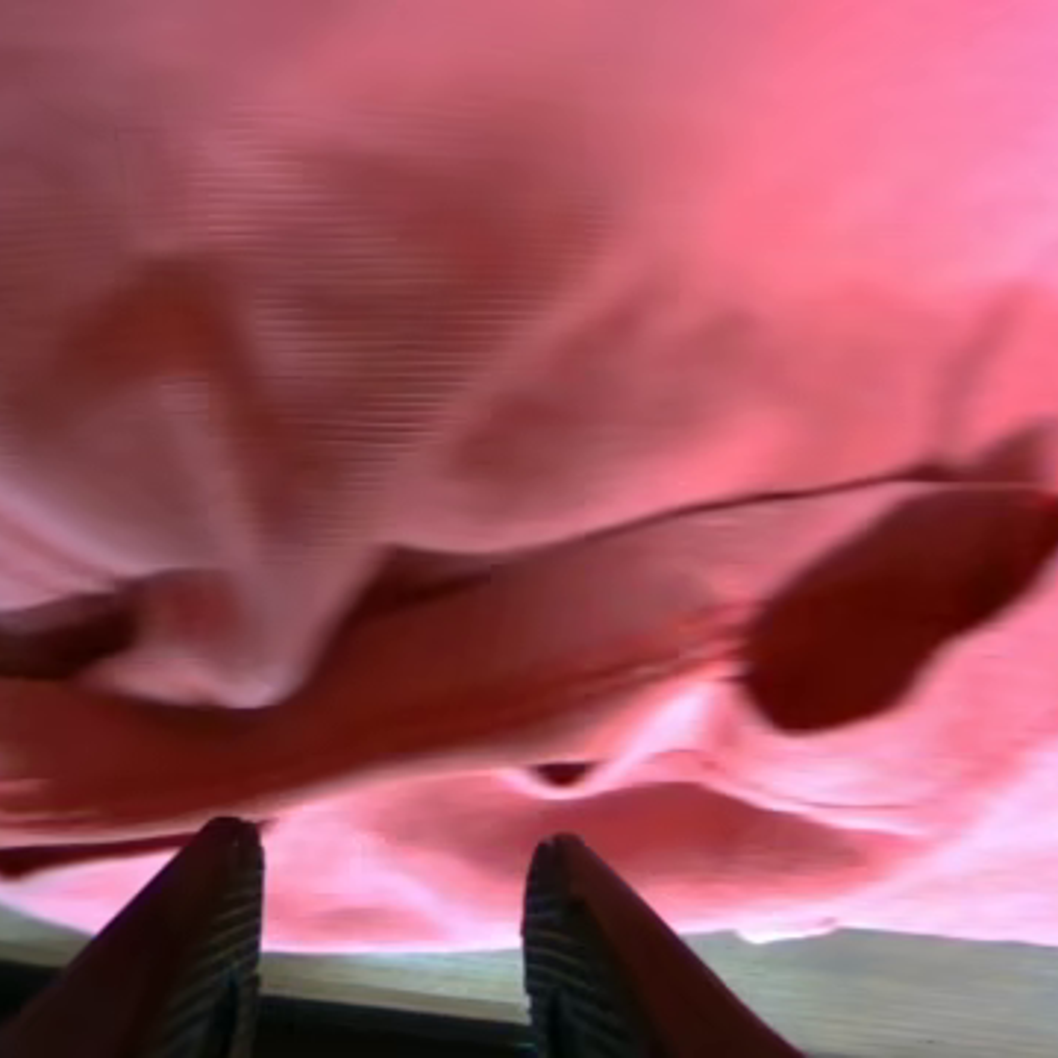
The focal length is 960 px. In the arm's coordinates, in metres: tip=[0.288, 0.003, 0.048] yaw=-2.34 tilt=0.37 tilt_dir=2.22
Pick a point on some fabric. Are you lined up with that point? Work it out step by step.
Fabric: pixel (589, 415)
Going straight down, the gripper lands at: (404, 674)
Gap right in the picture: about 0.019 m
Gap up in the picture: about 0.025 m
Picture right, in the arm's axes = (cos(yaw), sin(yaw)) = (cos(-2.34), sin(-2.34)) = (-0.696, -0.718)
Picture up, in the arm's axes = (-sin(yaw), cos(yaw)) = (0.718, -0.696)
Move = gap right * picture right + gap up * picture up = 0.019 * (-0.696, -0.718) + 0.025 * (0.718, -0.696) = (0.005, -0.031) m
Goal = tip + move = (0.288, 0.003) + (0.005, -0.031) = (0.293, -0.028) m
Length of the move = sqrt(0.005^2 + (-0.031)^2) = 0.031 m
Lined up (within 0.02 m)? 0.031 >= 0.02, so no
